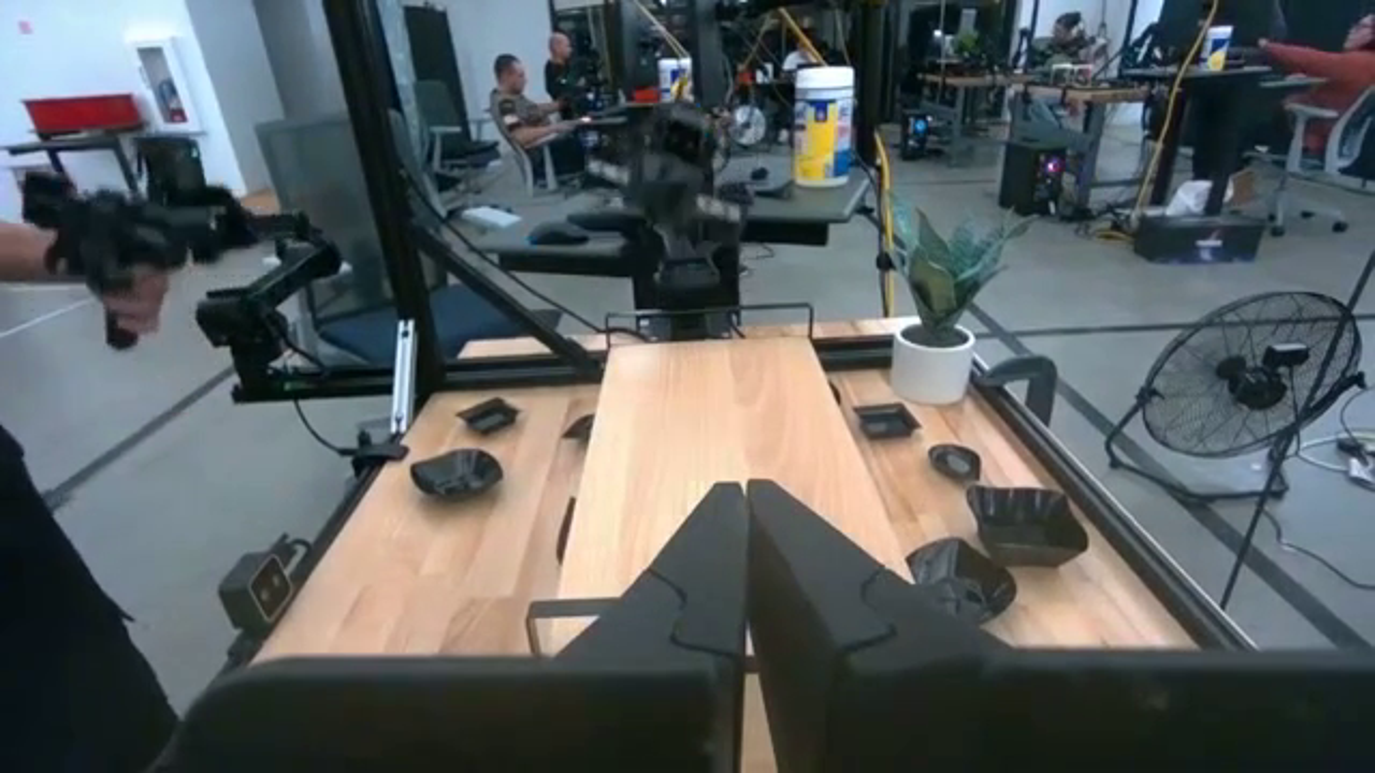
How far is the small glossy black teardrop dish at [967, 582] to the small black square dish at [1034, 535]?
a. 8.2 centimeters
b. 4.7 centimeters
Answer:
a
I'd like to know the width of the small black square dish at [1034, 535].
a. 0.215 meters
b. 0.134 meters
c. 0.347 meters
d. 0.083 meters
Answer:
d
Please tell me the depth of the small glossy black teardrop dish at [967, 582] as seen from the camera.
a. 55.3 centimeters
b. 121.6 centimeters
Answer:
a
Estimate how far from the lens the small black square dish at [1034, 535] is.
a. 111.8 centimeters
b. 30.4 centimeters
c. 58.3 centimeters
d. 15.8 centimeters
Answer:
c
